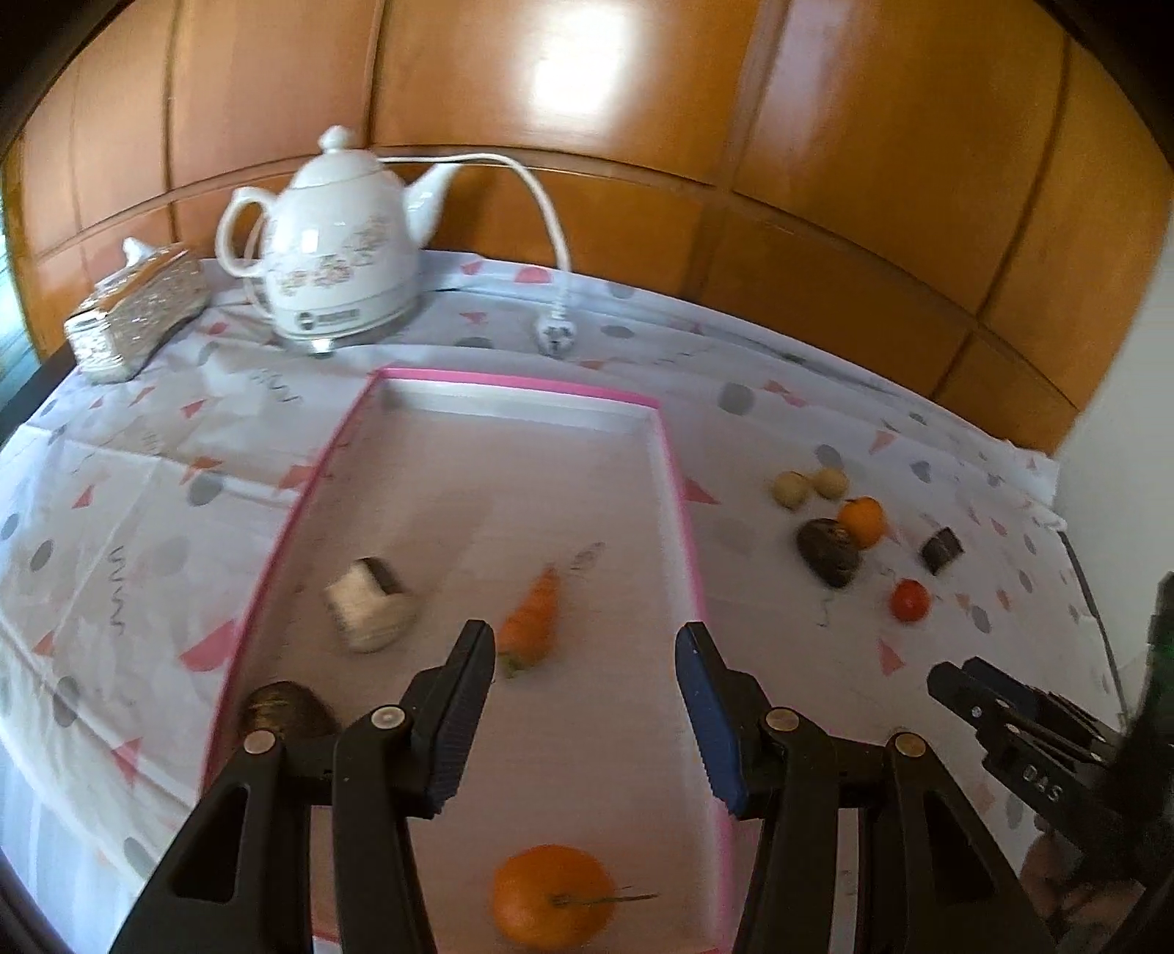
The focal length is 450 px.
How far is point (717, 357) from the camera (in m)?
0.404
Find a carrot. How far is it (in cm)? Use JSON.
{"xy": [531, 621], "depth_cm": 18.0}
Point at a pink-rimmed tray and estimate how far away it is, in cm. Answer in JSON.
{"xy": [676, 483], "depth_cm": 23.4}
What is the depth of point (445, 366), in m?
0.297
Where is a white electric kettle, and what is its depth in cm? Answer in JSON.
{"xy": [338, 245], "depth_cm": 26.4}
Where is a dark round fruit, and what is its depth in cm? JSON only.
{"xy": [282, 716], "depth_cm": 12.4}
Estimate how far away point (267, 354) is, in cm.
30.4
